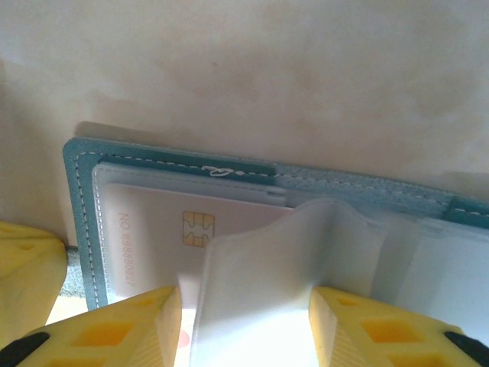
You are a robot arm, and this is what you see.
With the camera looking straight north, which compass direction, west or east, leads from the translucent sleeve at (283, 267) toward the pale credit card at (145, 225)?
west
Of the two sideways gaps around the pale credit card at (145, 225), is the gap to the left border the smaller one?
yes
